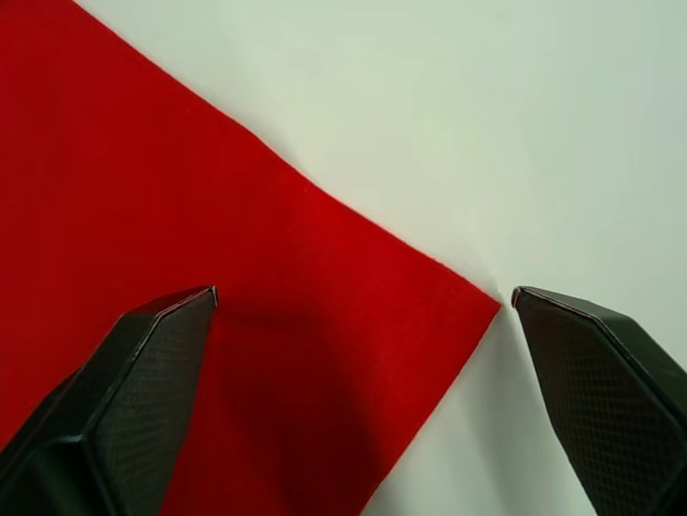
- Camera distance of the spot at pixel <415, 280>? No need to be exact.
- 4 in
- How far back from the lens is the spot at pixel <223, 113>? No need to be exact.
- 5 in
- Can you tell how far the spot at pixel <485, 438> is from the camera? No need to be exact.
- 4 in
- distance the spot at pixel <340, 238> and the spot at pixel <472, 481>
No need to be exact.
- 3 in
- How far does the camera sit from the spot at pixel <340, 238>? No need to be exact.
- 4 in
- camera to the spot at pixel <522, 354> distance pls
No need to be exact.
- 4 in
